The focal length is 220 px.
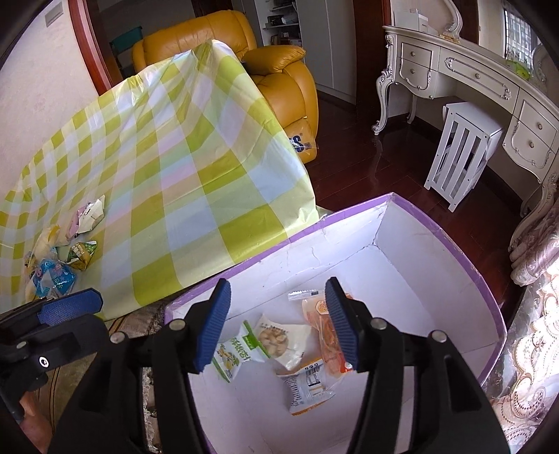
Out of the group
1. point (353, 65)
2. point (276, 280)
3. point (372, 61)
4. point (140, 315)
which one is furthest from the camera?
point (353, 65)

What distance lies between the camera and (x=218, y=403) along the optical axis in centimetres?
17.6

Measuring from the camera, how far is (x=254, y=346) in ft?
0.77

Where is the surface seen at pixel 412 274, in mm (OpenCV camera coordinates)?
(190, 63, 258)

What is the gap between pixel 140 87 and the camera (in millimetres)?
429

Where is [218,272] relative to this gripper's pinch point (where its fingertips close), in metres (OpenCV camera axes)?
(-0.058, 0.004, 0.066)

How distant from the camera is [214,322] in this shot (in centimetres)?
8.4

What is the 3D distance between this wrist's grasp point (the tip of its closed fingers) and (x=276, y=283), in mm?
148

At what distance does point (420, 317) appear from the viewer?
0.24 m

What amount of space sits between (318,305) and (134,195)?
0.30m

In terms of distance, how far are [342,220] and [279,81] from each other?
3.002ft

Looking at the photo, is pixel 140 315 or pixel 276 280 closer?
pixel 140 315

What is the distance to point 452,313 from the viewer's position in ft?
0.64

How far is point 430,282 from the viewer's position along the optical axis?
0.23 m

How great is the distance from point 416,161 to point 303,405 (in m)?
1.37

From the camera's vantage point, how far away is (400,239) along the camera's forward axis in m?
0.26

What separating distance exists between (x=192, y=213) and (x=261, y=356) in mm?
187

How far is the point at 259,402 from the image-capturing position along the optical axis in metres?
0.21

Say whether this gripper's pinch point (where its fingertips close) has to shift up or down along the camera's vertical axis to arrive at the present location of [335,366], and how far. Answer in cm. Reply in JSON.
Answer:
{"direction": "down", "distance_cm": 11.4}

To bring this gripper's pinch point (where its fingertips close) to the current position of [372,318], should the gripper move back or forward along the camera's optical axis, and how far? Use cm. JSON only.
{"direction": "back", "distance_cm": 5.4}

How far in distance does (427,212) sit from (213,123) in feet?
3.30

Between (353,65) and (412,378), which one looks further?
(353,65)

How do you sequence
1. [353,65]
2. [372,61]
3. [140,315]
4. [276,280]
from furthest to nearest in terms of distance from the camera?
[353,65]
[372,61]
[276,280]
[140,315]

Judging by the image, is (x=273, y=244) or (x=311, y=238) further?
(x=311, y=238)

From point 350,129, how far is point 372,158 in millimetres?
355

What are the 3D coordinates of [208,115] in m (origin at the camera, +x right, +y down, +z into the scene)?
(-0.109, -0.179, 0.289)

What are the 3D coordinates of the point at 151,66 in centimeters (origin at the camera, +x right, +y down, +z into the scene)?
(-36.9, -47.3, 40.4)
